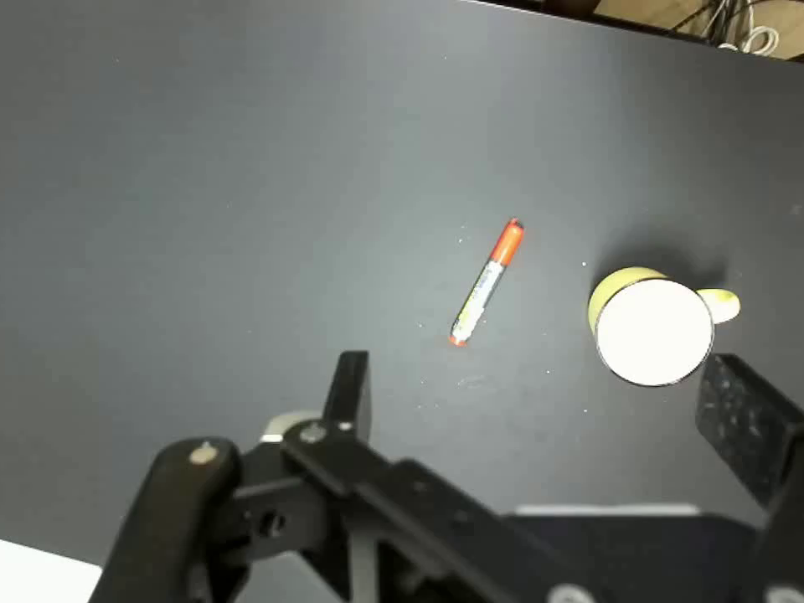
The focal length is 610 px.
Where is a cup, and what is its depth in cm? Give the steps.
Pixel: (652, 319)
Endpoints: (642, 385), (671, 281)
Span in the image = √((671 − 642)² + (385 − 281)²) = 108 px
True span ≈ 9.1 cm
Distance from the camera = focal length × true span ÷ span in the image = 610 × 9.1 ÷ 108 = 51.4 cm
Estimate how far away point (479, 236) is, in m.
0.604
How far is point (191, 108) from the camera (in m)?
0.606
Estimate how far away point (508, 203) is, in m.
0.594
